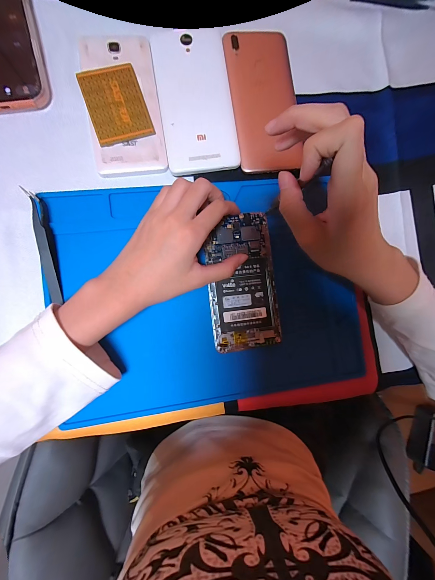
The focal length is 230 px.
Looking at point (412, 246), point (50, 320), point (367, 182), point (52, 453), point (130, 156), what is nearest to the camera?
point (367, 182)

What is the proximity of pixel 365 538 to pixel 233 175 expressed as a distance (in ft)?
2.134

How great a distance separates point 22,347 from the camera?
18.1 cm

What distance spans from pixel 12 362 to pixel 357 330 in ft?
1.072

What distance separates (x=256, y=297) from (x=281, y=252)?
56mm

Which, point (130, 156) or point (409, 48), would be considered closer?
point (130, 156)

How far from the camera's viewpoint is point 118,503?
42.5 cm

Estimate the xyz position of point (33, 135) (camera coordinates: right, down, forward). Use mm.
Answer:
(-183, -154, 232)

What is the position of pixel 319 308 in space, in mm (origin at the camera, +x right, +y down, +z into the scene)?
(112, 21, 256)

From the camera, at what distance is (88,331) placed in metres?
0.187

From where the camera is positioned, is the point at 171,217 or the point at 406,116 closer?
the point at 171,217

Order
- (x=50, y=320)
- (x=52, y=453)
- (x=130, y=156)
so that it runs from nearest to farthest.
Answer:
(x=50, y=320)
(x=130, y=156)
(x=52, y=453)

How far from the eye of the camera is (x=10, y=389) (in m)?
0.174

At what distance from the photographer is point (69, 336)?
184 mm

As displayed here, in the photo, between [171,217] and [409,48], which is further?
[409,48]

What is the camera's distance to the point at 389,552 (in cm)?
40.0

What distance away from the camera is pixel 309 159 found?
5.73 inches

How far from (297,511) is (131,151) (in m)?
0.409

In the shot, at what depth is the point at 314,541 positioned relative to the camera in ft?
0.689

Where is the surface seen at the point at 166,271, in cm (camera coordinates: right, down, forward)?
(-4.4, -1.6, 20.2)

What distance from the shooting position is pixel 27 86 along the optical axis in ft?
0.723

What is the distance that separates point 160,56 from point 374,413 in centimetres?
68.6

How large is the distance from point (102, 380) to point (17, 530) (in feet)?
1.065
